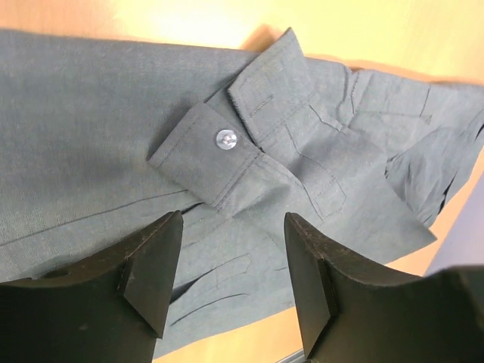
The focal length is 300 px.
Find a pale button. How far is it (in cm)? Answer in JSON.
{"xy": [225, 139], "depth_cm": 17.7}
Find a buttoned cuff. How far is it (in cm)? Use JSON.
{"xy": [190, 156], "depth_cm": 17.5}
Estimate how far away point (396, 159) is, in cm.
31.5
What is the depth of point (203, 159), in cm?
17.8
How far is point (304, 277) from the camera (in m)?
0.098
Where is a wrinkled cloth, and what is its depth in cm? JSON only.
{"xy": [111, 124], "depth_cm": 14.8}
